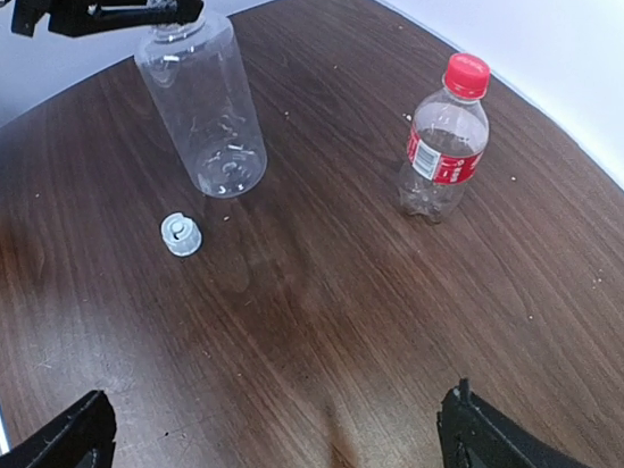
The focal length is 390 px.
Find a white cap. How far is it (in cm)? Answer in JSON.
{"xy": [181, 234], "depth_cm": 33.4}
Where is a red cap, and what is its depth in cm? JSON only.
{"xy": [466, 78], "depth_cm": 21.8}
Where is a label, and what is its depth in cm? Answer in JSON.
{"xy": [439, 168], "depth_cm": 27.1}
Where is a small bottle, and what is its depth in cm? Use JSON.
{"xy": [449, 134], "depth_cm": 25.1}
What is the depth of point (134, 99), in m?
0.487
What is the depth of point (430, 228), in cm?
33.6
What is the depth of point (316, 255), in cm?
33.4
